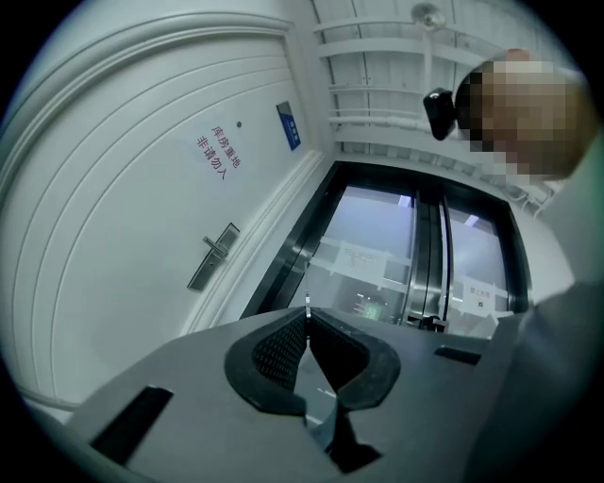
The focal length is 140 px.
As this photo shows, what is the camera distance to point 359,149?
4.535 feet

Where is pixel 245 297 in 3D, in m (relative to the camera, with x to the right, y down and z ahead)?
(-0.324, 0.320, 0.733)

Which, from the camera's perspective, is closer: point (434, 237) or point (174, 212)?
point (174, 212)

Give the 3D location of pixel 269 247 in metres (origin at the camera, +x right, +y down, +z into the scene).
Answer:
(-0.202, 0.041, 0.821)

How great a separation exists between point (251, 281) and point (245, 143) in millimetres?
687

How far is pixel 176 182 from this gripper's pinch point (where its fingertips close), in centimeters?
53.8

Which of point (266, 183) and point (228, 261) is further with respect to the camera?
point (266, 183)

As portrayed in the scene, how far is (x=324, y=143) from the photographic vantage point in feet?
3.48

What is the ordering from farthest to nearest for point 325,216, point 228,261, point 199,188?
point 325,216, point 228,261, point 199,188

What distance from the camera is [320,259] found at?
0.95 m

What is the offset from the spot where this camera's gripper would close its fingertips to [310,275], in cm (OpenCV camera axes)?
(3.2, 17.7, 80.0)

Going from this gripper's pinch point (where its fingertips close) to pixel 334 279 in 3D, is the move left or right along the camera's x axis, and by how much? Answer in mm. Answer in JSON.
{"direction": "right", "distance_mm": 183}

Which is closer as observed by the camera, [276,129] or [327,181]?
[276,129]

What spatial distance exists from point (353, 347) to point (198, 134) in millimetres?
637

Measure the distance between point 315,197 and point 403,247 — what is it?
2.479 ft

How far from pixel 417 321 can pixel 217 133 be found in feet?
3.99

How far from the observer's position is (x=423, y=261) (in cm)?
72.6

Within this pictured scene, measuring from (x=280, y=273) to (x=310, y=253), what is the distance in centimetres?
25.5

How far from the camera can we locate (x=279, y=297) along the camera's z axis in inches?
33.91

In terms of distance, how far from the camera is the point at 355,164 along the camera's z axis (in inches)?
51.61

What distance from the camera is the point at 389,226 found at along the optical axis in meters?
0.96

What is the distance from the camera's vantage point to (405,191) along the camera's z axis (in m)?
1.13

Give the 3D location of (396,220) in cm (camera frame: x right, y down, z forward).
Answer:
(71.6, -15.7, 97.8)

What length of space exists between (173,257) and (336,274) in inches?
32.67

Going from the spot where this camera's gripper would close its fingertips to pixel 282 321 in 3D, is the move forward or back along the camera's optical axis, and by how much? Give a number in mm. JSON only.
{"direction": "back", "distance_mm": 27}

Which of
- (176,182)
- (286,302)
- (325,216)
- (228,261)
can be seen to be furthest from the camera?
(325,216)

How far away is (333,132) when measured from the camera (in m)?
1.17
